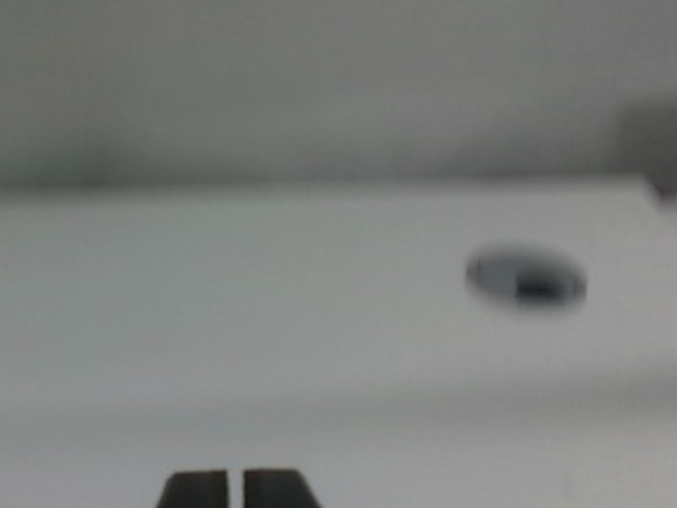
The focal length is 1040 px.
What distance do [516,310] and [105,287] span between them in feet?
0.639

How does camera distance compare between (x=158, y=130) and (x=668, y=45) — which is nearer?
(x=158, y=130)

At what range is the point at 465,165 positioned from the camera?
650 mm

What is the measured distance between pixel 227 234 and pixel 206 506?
45.2 centimetres

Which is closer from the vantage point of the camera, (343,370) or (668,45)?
(343,370)

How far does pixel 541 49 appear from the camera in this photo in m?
0.628

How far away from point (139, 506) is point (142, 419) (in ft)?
0.162

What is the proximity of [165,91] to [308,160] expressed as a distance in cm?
9.7

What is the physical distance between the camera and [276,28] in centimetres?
57.3

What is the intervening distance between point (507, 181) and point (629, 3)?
0.121 m

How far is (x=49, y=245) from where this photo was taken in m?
0.521

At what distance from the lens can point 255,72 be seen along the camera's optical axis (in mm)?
583

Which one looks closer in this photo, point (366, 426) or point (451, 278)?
point (366, 426)

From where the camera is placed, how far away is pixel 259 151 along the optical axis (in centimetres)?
60.8

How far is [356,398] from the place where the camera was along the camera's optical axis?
432 mm

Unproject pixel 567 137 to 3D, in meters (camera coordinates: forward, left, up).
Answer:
(0.662, -0.137, 0.071)

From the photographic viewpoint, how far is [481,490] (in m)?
0.389

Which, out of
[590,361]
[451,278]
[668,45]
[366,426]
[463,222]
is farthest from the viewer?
[668,45]

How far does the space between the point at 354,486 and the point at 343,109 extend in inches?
11.04

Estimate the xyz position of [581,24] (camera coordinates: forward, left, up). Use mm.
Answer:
(627, -137, 132)

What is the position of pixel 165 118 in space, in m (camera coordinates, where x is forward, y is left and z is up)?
(0.582, 0.097, 0.076)

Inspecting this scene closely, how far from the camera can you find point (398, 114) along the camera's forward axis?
24.44 inches

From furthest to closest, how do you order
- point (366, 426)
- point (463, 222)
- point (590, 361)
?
point (463, 222) > point (590, 361) > point (366, 426)
